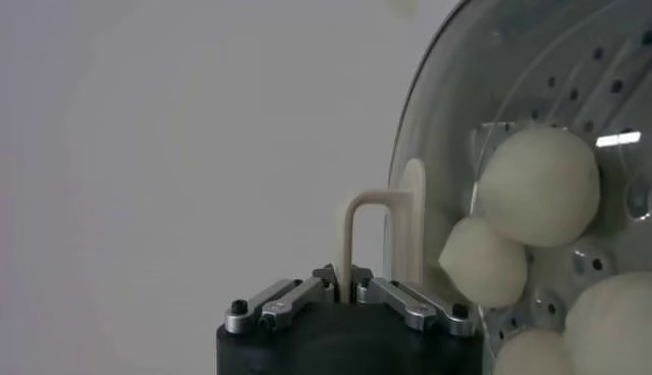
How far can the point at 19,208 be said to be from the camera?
1.583ft

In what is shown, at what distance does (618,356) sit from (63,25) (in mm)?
685

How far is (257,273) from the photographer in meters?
0.512

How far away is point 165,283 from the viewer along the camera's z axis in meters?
0.499

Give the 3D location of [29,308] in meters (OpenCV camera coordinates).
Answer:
(-0.436, 0.174, 0.485)

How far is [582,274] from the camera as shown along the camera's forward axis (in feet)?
0.705

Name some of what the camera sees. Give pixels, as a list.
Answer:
- cover (478,112)

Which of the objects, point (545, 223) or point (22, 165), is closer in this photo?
point (545, 223)

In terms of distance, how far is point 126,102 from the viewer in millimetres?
494

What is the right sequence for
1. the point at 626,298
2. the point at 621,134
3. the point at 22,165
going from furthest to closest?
the point at 22,165, the point at 621,134, the point at 626,298

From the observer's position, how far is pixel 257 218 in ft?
1.679

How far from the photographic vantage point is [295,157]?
51.7 cm

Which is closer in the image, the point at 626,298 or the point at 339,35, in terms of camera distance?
the point at 626,298

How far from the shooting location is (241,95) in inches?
20.01

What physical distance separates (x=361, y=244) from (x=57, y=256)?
0.453 m

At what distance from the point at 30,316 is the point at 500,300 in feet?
2.034

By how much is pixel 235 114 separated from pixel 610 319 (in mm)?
479

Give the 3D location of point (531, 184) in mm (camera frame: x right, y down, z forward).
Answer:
(119, -2, 195)
